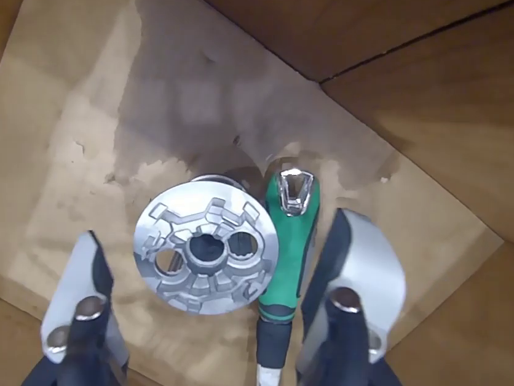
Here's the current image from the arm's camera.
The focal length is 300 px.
| nearer item, the wheel at pixel (x=206, y=256) vs the box at pixel (x=23, y=71) | The wheel. |
| estimated depth of the screwdriver at pixel (x=293, y=262) | 15.3cm. |
| width of the wheel at pixel (x=206, y=256) | 5.5cm. |
